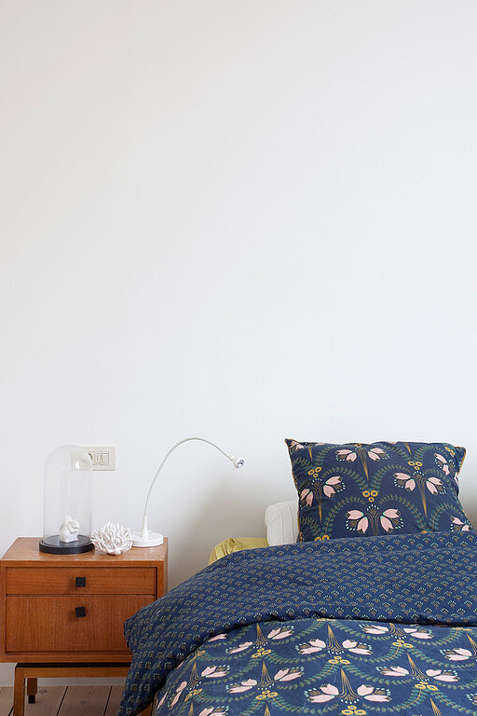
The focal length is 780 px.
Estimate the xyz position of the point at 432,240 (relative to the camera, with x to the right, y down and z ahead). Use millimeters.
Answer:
(687, -413, 2707)

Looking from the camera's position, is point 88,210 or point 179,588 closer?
point 179,588

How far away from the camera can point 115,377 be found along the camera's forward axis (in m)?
2.66

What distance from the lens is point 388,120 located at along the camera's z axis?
2693 mm

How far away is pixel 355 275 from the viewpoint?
8.84ft

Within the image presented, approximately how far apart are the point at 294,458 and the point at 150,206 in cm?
98

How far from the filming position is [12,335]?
2636mm

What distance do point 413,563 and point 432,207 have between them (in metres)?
1.35

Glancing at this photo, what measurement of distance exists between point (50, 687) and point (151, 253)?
1.48 meters

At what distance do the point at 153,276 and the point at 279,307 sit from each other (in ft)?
1.47

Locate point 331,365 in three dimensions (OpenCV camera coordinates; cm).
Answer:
(32, 3, 269)

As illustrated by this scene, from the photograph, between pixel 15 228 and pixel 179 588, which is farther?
pixel 15 228

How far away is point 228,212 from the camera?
2.67m

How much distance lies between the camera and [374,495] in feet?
7.52

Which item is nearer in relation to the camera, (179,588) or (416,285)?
(179,588)

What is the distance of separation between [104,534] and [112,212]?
1.06 meters

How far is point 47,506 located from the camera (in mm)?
2527

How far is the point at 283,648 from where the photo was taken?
153 centimetres

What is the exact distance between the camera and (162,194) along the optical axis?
105 inches

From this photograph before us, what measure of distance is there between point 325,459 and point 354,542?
1.16 ft

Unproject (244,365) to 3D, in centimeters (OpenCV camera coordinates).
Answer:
(2, 3, 268)
